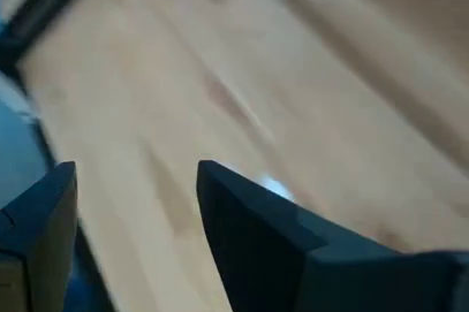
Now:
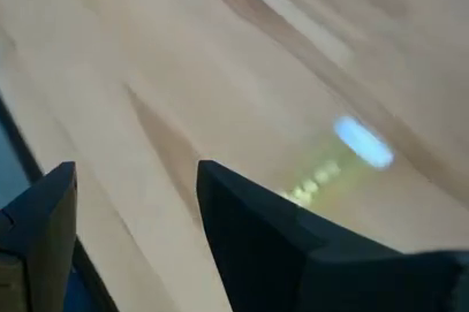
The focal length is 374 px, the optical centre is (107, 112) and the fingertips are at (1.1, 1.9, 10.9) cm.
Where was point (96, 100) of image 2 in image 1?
[119, 144]
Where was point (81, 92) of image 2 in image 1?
[109, 137]
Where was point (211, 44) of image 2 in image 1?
[199, 117]
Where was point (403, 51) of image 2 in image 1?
[302, 140]
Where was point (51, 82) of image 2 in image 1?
[87, 125]
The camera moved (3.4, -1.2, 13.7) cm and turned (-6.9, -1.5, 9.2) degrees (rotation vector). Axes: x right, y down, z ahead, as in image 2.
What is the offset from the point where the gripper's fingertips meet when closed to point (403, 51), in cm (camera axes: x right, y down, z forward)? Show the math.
Same point in image 1: (302, 140)
Lens distortion: small
With the camera's turn undone = (302, 140) rotated by (6.9, 1.5, -9.2) degrees = (314, 62)
Disparity in x = 314 - 403 = -89 px
Pixels from centre = 314 - 107 = 207 px
Depth = (focal length · move right - pixels from centre · move ahead) / disparity = (374 · 3.4 - 207 · 13.7) / (-89) = (1271.6 - 2835.9) / (-89) = -1564.3 / (-89) = 17.6 cm
Right of the camera ≈ 14.1 cm
Down from the camera ≈ -2.9 cm
From the fingertips = (right, down, depth) - fingertips = (14.1, -2.9, 17.6) - (1.1, 1.9, 10.9) = (13.0, -4.8, 6.7) cm
Is that point where the fingertips would close? no
